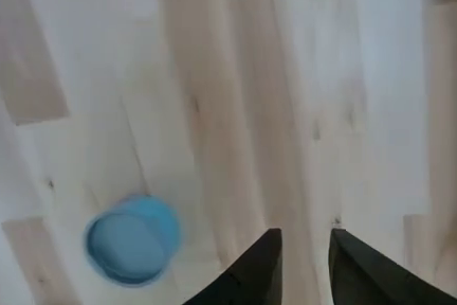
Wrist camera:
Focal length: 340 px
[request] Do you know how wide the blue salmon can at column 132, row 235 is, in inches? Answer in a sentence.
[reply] From the image, the width of the blue salmon can at column 132, row 235 is estimated at 2.8in.
